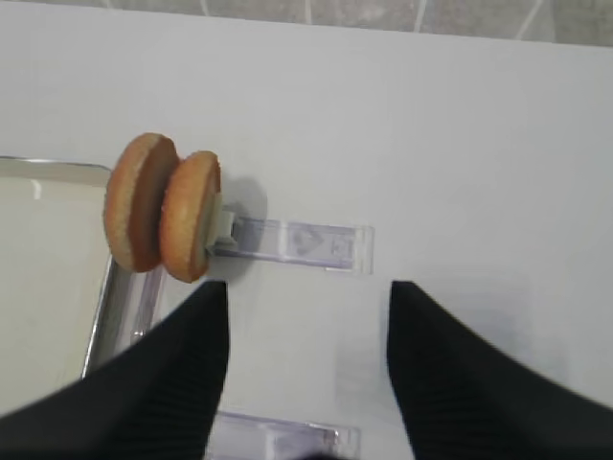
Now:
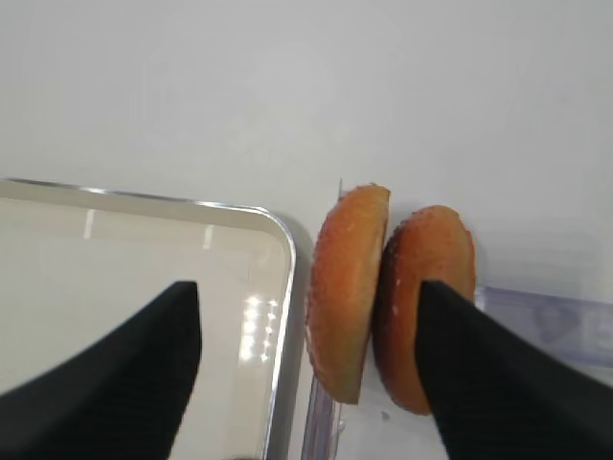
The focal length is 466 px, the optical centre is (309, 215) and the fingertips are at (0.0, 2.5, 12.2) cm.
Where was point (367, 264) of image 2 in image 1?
[131, 169]
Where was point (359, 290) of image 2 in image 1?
[125, 185]
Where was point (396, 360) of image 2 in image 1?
[162, 244]
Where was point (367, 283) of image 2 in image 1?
[129, 180]
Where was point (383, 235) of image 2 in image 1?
[149, 156]
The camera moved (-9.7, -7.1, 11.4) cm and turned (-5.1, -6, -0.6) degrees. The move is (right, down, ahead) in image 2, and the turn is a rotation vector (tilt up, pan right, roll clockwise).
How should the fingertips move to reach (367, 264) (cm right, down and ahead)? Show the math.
Same point in image 1: (131, 169)
Lens distortion: small
Corrected for the turn = (131, 169) rotated by (5.1, 6, 0.6) degrees = (184, 127)
Shift in x = 184 − 367 = -183 px
Pixels from centre = 184 − 309 = -125 px
Depth = (focal length × move right − pixels from centre × move ahead) / shift = (466 × (-9.7) − (-125) × 11.4) / (-183) = (-4520.2 − (-1425)) / (-183) = -3095.2 / (-183) = 16.9 cm
Right of the camera = (x − centre x) × depth / focal length = (367 − 309) × 16.9 / 466 = 2.1 cm
Down from the camera = (y − centre y) × depth / focal length = (264 − 215) × 16.9 / 466 = 1.8 cm
From the fingertips = (right, down, depth) − fingertips = (2.1, 1.8, 16.9) − (0.0, 2.5, 12.2) = (2.1, -0.7, 4.7) cm
Between the fingers? no
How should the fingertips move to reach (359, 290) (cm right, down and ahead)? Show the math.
Same point in image 1: (125, 185)
Lens distortion: small
Corrected for the turn = (125, 185) rotated by (5.1, 6, 0.6) degrees = (178, 143)
Shift in x = 178 − 359 = -181 px
Pixels from centre = 178 − 309 = -131 px
Depth = (focal length × move right − pixels from centre × move ahead) / shift = (466 × (-9.7) − (-131) × 11.4) / (-181) = (-4520.2 − (-1493.4)) / (-181) = -3026.8 / (-181) = 16.7 cm
Right of the camera = (x − centre x) × depth / focal length = (359 − 309) × 16.7 / 466 = 1.8 cm
Down from the camera = (y − centre y) × depth / focal length = (290 − 215) × 16.7 / 466 = 2.7 cm
From the fingertips = (right, down, depth) − fingertips = (1.8, 2.7, 16.7) − (0.0, 2.5, 12.2) = (1.8, 0.2, 4.5) cm
Between the fingers? no
